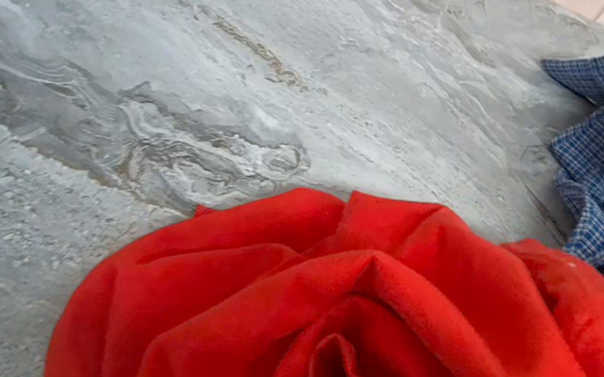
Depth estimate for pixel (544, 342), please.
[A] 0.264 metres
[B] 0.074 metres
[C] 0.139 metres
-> [C]
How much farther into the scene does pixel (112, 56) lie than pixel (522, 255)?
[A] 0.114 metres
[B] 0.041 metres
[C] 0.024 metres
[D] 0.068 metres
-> [A]
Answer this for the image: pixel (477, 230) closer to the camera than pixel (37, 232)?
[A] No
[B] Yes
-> [A]
